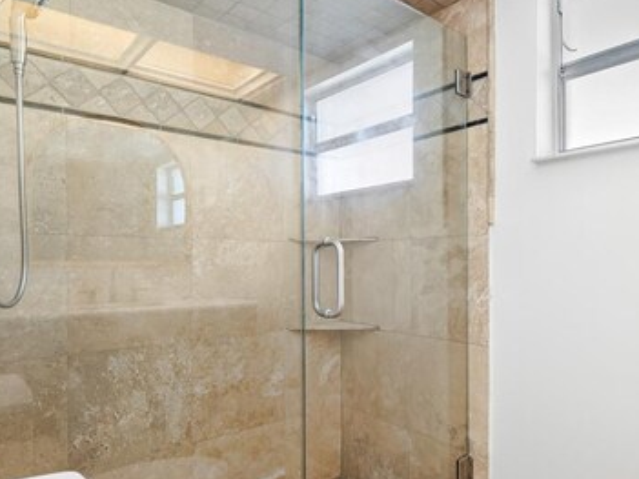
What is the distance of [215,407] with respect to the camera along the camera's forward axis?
2125 millimetres

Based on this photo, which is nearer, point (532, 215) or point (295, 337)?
point (532, 215)

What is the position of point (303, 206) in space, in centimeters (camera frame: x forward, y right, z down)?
(200, -4, -13)

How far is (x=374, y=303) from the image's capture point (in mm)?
2007

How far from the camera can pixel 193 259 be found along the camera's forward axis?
2131mm

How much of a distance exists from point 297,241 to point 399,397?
0.82 meters

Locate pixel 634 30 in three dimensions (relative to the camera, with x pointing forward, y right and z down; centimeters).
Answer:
(147, 108, -72)

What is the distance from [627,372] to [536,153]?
846 millimetres

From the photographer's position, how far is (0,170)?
1752mm

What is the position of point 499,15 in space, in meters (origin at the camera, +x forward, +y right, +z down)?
(1.86, 0.75, -0.91)

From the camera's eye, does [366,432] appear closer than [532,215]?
No

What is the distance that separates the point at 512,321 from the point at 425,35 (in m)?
1.24

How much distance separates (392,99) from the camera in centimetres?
195

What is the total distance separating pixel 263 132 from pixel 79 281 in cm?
95

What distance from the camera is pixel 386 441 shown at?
2.05 m

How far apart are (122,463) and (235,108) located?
1523 millimetres

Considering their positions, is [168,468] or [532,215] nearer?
[532,215]

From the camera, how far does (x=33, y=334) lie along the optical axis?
5.95 ft

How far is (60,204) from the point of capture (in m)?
1.88

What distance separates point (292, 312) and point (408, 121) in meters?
0.98

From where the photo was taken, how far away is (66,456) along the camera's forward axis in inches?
72.9
